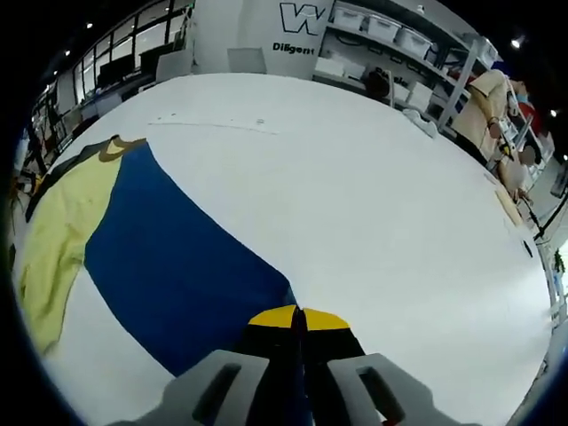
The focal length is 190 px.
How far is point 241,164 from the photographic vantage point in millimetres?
207

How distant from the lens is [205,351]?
9.1cm

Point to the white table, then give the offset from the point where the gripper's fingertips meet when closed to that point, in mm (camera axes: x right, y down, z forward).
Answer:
(372, 196), offset (82, -87, 83)

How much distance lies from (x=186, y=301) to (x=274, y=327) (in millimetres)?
71

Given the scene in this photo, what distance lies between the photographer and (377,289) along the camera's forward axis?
0.457 feet

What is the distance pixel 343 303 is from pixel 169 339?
0.131 metres

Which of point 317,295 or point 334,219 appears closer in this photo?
point 317,295

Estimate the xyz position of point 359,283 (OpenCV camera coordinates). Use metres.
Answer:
(0.053, 0.050, 0.141)

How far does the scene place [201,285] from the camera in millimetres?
118

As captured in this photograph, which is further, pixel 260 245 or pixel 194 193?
pixel 194 193

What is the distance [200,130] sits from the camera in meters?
0.247

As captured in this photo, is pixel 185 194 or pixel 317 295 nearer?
pixel 317 295

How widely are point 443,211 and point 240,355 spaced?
1.040 ft

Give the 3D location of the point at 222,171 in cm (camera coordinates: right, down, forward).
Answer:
(-8.1, -5.7, 19.4)

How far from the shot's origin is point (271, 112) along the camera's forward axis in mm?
321

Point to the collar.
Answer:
(119, 147)

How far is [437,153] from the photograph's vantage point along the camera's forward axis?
408 millimetres

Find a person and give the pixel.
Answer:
(493, 106)

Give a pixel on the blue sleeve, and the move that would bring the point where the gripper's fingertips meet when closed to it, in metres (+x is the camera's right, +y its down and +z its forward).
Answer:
(178, 266), offset (-0.101, -0.021, -0.006)

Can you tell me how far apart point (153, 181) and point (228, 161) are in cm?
9.5

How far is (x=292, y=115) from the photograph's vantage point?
0.325 m
